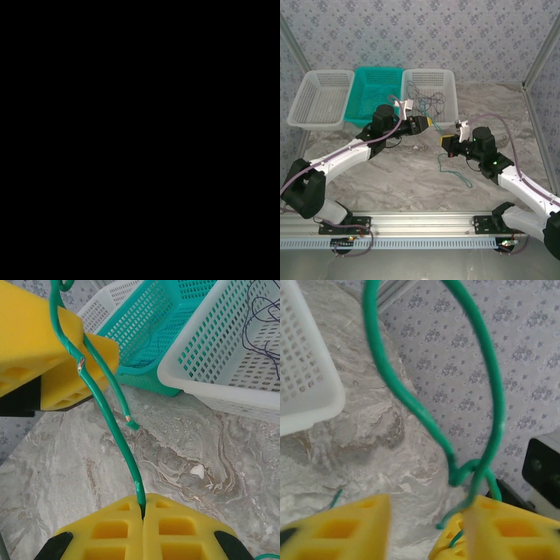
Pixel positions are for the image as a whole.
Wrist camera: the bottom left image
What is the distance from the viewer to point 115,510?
77mm

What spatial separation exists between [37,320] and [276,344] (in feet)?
1.231

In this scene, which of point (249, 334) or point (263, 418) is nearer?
point (263, 418)

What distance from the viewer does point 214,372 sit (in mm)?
354

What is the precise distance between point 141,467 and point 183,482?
0.256 feet

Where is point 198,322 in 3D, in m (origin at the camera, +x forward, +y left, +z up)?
(0.327, -0.085, 0.140)

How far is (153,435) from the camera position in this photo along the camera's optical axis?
0.390 metres

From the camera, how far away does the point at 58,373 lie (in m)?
0.139

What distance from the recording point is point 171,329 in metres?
0.556

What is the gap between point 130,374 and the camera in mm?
346

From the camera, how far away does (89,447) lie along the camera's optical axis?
1.523ft

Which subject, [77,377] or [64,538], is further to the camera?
[77,377]

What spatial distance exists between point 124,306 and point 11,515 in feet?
1.714

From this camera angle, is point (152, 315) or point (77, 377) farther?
point (152, 315)

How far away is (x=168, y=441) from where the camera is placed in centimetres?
36.6

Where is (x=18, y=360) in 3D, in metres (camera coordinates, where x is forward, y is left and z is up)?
(0.081, 0.043, 0.021)

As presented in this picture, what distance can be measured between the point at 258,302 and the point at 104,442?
1.241 ft
